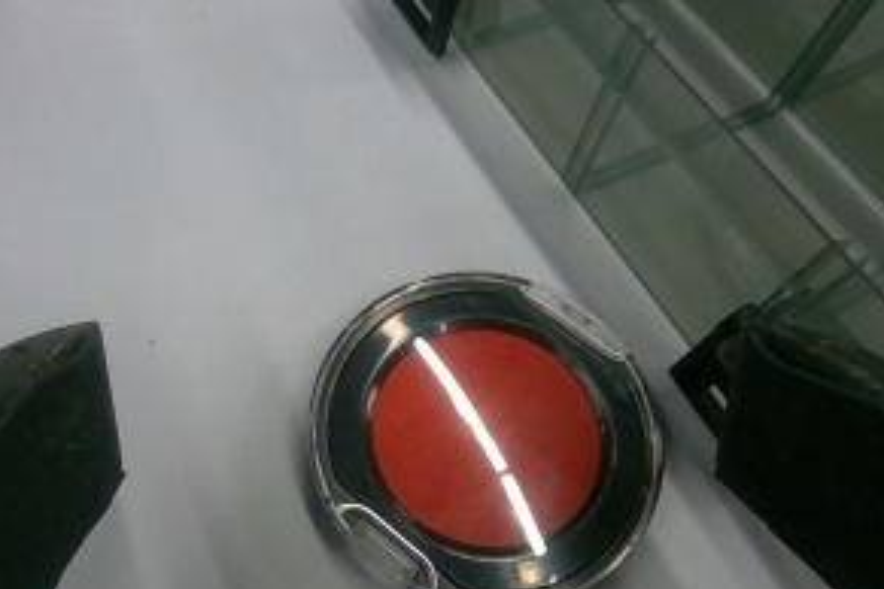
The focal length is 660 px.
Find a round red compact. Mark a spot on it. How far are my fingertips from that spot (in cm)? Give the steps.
Where the fingertips would meet: at (421, 402), depth ≈ 11.2 cm
Round red compact: at (490, 438), depth ≈ 11.6 cm
Forward = object depth − fingertip depth = 11.6 − 11.2 = 0.4 cm
Right of the fingertips ≈ 1.2 cm
Down from the fingertips ≈ 0.7 cm
Distance = √(forward² + right² + down²) = √(0.4² + 1.2² + 0.7²) = 1.4 cm
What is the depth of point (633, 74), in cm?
11.1
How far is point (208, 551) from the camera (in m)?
0.11
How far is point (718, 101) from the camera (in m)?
0.16
